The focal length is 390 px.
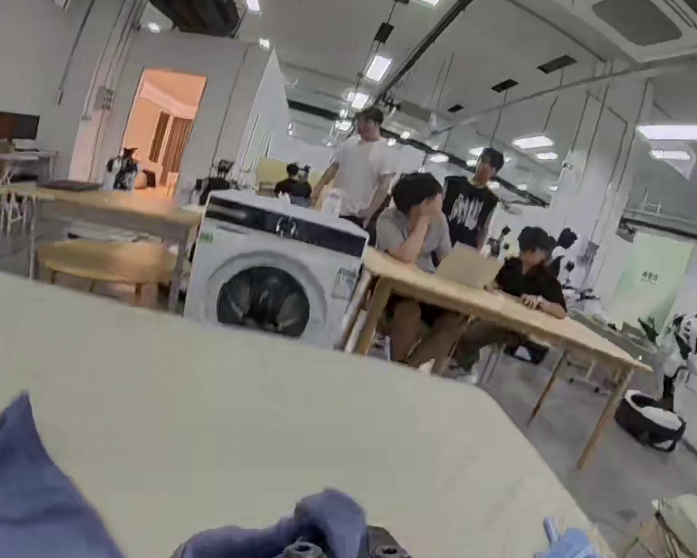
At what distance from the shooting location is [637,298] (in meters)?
4.020

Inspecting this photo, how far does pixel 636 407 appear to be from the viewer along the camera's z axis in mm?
2755

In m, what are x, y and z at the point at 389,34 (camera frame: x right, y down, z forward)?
(0.899, -5.559, 7.792)

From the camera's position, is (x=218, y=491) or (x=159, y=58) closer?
(x=218, y=491)

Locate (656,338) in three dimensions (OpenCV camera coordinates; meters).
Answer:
(2.951, 0.409, 2.951)

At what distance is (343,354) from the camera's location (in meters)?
0.968

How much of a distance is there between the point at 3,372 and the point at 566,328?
84.22 inches

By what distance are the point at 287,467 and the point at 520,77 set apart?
31.840 ft

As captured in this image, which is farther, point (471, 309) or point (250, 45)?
point (250, 45)

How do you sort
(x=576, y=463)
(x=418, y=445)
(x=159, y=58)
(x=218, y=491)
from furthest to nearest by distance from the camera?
(x=159, y=58) > (x=576, y=463) > (x=418, y=445) > (x=218, y=491)

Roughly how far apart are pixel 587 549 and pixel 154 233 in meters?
1.650

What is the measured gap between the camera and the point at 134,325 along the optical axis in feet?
2.518

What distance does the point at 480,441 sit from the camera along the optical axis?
722mm

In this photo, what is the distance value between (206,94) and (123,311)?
5.857m

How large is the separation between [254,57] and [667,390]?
690.5cm

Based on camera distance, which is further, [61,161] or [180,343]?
[61,161]

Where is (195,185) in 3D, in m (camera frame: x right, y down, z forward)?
(-1.066, -0.698, 2.613)

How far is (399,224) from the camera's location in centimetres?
207.7

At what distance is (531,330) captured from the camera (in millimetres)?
1521

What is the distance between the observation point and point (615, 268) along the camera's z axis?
582.4cm

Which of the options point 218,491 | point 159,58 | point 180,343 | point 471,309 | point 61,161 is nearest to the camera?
point 218,491

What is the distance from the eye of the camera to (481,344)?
225.3cm

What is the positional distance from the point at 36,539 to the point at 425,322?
199.7 centimetres
